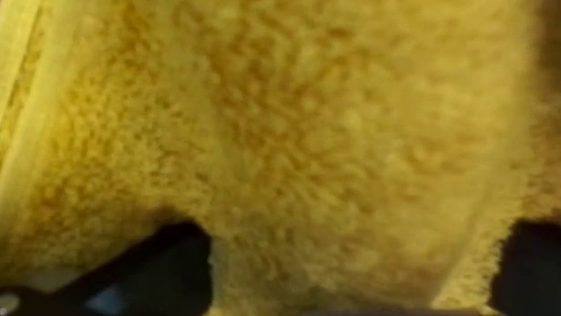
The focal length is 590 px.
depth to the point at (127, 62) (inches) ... 4.3
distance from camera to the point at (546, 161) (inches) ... 5.0
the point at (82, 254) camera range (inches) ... 4.8
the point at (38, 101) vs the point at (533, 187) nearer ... point at (38, 101)
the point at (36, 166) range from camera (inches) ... 4.4
